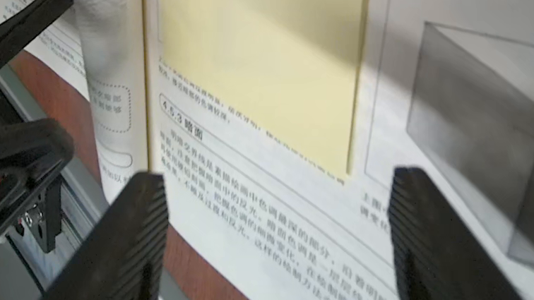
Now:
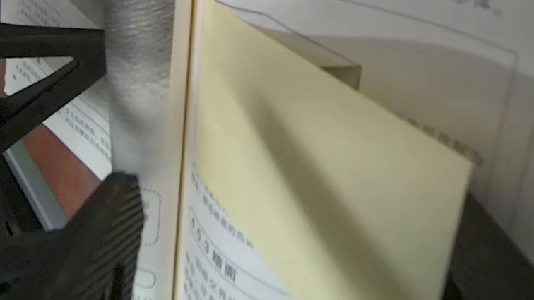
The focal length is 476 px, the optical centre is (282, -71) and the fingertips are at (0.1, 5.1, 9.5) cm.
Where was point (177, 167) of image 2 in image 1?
[141, 64]
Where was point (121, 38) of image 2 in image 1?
out of view
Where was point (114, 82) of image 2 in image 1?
[79, 0]
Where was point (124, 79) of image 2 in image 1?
out of view
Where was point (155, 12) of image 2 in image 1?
out of view
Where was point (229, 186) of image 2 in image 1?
[192, 64]
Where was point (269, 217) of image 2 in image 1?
[228, 80]
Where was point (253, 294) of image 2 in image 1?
[213, 149]
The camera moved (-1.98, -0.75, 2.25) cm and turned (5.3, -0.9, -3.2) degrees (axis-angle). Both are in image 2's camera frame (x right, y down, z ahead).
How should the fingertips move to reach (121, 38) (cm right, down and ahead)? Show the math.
Same point in image 1: out of view, so can't triangulate
Depth ≈ 14.4 cm
Right of the camera ≈ -4.9 cm
Down from the camera ≈ 3.1 cm
Offset = (right, down, depth) − fingertips = (-4.9, 3.1, 14.4) − (0.1, 5.1, 9.5) = (-5.0, -2.0, 4.9) cm
Would the fingertips close on that exact spot? no
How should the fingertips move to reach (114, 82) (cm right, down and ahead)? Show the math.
Same point in image 1: (79, 0)
Lens distortion: small, but non-square pixels can throw off triangulation
Depth ≈ 15.0 cm
Right of the camera ≈ -5.3 cm
Down from the camera ≈ 4.5 cm
Offset = (right, down, depth) − fingertips = (-5.3, 4.5, 15.0) − (0.1, 5.1, 9.5) = (-5.4, -0.6, 5.5) cm
Would the fingertips close on that exact spot? no
